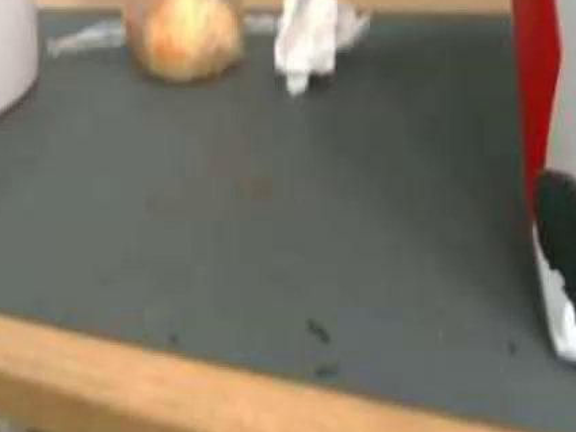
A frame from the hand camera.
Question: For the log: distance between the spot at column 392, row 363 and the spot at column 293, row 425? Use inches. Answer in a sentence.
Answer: Measured in 3D, the distance from the spot at column 392, row 363 to the spot at column 293, row 425 is 1.8 in.

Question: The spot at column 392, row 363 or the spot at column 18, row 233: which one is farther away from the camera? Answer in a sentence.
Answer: Of the spot at column 392, row 363 and the spot at column 18, row 233, the one with the larger depth is the spot at column 18, row 233.

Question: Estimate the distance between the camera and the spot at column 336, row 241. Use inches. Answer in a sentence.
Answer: The camera depth at the spot at column 336, row 241 is 13.2 in.

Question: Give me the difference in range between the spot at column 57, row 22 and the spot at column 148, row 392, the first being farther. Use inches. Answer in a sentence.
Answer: In this image, the spot at column 57, row 22 is behind the spot at column 148, row 392 by roughly 16.0 in.

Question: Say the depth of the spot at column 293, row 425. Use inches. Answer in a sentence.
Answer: Looking through the camera, the spot at column 293, row 425 is about 9.8 in away.

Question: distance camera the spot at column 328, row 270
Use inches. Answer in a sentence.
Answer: The distance from the camera to the spot at column 328, row 270 is 12.6 in.

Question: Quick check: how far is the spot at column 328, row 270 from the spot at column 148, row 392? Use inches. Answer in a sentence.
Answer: The distance of the spot at column 328, row 270 from the spot at column 148, row 392 is about 3.9 in.

